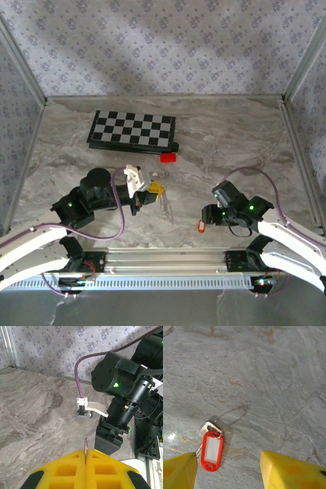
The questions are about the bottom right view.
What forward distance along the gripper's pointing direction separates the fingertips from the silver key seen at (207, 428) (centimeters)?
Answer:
4.6 cm
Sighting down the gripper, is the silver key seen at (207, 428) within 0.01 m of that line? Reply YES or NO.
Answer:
NO
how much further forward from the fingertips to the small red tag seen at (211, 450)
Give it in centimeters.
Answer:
3.7 cm
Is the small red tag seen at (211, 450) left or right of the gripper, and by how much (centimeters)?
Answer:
1.7 cm left
